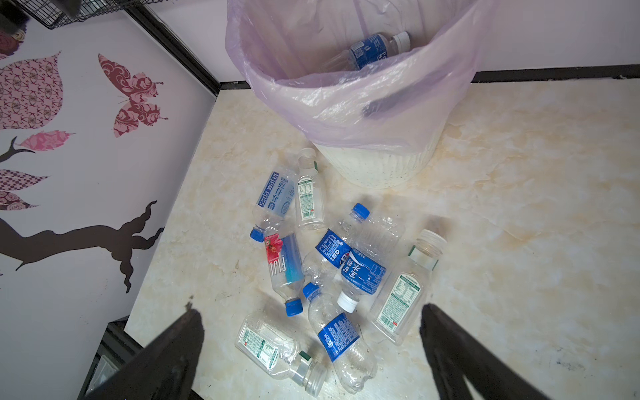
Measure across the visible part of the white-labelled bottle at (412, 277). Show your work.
Real size ≈ 16.0 cm
Endpoints: (382, 333), (436, 233)
Size in the image = √((436 − 382)² + (333 − 233)²) = 114 px
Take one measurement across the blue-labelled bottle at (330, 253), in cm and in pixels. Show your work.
Real size ≈ 16.1 cm
Endpoints: (309, 279), (367, 209)
Size in the image = √((367 − 309)² + (279 − 209)²) = 91 px
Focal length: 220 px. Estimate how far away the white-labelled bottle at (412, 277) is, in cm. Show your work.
Depth = focal length × real size / size in the image = 220 × 16.0 / 114 = 30.9 cm
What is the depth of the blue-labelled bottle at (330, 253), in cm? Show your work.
Depth = focal length × real size / size in the image = 220 × 16.1 / 91 = 38.9 cm
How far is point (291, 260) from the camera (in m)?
0.424
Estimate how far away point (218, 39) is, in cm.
60.0
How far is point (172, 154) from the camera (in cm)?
70.0
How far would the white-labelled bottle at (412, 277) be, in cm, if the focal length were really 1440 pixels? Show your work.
Depth = focal length × real size / size in the image = 1440 × 16.0 / 114 = 202.1 cm
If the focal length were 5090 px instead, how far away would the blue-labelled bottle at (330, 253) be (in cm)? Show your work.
Depth = focal length × real size / size in the image = 5090 × 16.1 / 91 = 900.5 cm
